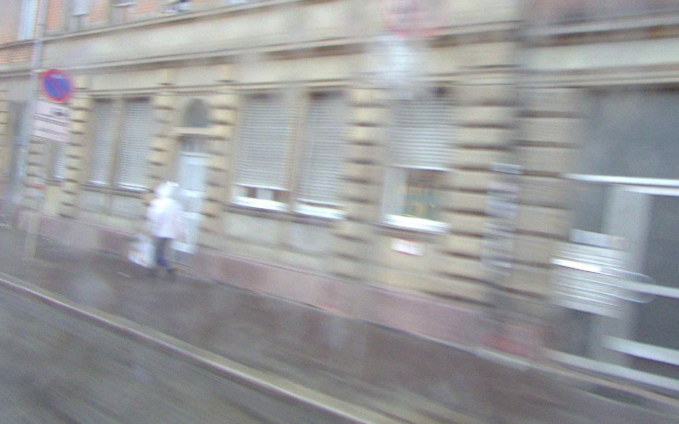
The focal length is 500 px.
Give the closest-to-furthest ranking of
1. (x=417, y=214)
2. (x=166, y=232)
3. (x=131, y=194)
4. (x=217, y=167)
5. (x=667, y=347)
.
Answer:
(x=667, y=347) < (x=417, y=214) < (x=166, y=232) < (x=217, y=167) < (x=131, y=194)

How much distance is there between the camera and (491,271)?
6.21m

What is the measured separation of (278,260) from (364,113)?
2807 millimetres

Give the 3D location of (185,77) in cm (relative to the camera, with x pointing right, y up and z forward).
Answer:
(-304, 258, 1038)

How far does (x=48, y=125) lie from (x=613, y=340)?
386 inches

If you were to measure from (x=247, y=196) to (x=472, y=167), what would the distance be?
4610 millimetres

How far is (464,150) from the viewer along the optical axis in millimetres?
6540

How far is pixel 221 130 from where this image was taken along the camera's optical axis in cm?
954

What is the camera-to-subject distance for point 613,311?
5532 millimetres

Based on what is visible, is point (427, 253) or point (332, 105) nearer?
point (427, 253)

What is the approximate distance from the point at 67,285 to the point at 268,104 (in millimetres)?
4275

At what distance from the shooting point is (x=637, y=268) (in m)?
5.40

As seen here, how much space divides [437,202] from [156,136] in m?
6.48

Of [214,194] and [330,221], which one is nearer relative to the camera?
[330,221]

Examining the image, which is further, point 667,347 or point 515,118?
point 515,118

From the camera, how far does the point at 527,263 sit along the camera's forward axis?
598cm

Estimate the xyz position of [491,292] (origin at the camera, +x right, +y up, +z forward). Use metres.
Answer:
(1.92, -0.98, 6.07)

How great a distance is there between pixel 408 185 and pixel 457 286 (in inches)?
68.3

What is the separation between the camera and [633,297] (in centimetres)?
534

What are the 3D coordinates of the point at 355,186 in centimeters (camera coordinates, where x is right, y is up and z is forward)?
(26, 36, 756)

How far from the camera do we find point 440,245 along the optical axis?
22.3 feet

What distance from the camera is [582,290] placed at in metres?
5.75

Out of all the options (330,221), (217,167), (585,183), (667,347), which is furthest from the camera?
(217,167)
